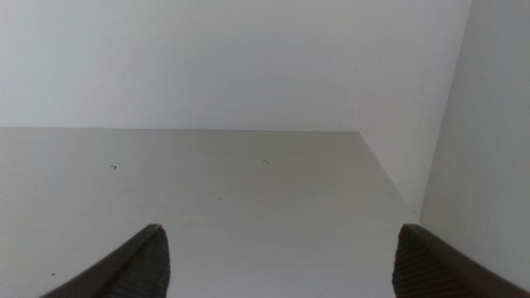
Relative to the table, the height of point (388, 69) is 11.7 cm.
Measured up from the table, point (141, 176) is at 0.0 cm.
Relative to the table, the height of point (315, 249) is 0.0 cm.
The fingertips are 18.8 cm off the table.
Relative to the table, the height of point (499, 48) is 17.4 cm.
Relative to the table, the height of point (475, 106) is 8.3 cm.
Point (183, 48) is 13.7 cm above the table.
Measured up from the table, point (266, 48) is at 14.3 cm.
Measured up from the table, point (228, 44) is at 14.7 cm.
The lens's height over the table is 26.9 cm.
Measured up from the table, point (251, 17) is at 18.9 cm.
